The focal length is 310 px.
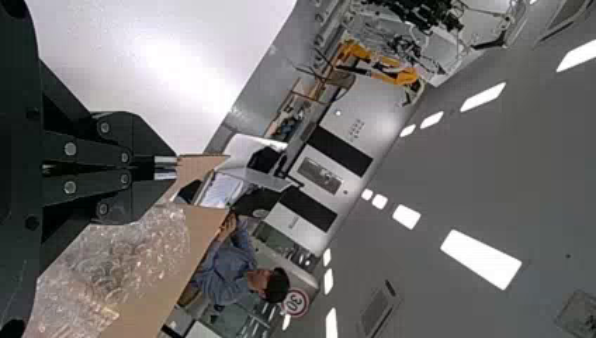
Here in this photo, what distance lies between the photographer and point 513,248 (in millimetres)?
2501

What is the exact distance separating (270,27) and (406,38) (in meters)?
3.65

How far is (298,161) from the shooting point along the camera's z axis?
10.85 meters

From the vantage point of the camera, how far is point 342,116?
10626 mm

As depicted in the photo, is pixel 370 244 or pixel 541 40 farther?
pixel 370 244

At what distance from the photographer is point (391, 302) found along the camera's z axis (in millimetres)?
3865

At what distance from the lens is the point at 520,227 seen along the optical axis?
256.7 centimetres

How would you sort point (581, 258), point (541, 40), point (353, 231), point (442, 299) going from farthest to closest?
1. point (353, 231)
2. point (541, 40)
3. point (442, 299)
4. point (581, 258)

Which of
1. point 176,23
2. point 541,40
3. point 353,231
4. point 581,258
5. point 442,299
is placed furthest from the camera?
point 353,231

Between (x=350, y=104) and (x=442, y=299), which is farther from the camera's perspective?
(x=350, y=104)

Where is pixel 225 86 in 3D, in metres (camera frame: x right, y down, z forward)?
(-0.124, -0.139, 0.519)

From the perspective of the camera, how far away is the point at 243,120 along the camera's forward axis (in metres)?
3.50

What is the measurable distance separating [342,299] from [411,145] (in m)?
4.35

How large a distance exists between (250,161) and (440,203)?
367.0cm

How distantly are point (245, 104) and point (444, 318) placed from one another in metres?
2.86

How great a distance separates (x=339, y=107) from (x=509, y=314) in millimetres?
9053

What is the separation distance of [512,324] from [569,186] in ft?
3.81

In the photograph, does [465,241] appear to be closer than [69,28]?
No

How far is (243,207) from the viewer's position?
1624 mm

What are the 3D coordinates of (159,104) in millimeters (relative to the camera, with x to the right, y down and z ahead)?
(-182, -83, 398)

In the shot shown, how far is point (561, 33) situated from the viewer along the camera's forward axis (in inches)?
152.93

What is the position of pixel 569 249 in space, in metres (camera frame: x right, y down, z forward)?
(1.823, 0.551, 2.023)

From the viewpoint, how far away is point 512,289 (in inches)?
89.10
